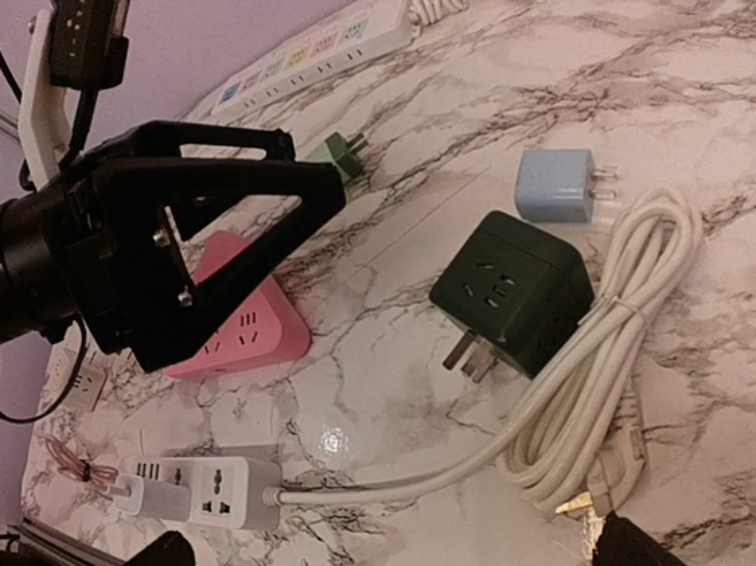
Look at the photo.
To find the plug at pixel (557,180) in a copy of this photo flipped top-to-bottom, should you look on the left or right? right
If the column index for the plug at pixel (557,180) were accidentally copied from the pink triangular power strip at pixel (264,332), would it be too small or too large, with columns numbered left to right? too small
